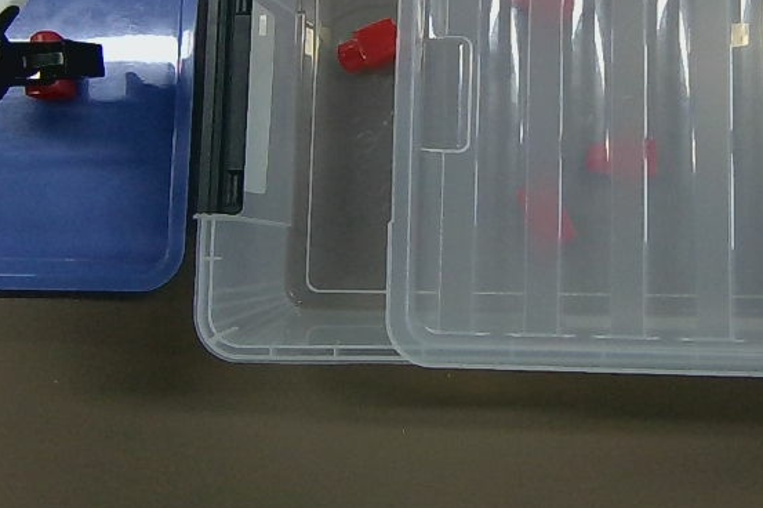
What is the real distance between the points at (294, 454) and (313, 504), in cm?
4.5
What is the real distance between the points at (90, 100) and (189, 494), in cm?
35.8
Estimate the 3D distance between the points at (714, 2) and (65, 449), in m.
0.660
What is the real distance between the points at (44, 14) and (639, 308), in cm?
59.7
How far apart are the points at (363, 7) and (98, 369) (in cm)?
39.6
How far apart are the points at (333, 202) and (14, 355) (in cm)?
30.6
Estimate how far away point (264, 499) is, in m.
0.818
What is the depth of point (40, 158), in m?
0.847
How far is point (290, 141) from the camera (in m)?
0.848
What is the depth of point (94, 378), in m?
0.826
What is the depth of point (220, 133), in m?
0.683
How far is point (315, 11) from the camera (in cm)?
87.2
